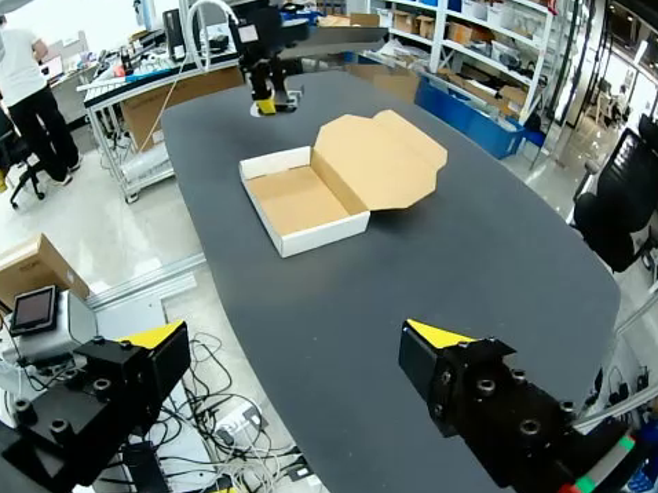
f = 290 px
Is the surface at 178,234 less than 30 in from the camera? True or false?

false

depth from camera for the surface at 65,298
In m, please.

0.722 m

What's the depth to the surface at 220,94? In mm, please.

785 mm

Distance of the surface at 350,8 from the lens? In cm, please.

279.2 cm

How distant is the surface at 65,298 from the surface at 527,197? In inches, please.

57.6 in

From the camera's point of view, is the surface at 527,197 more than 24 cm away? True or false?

true

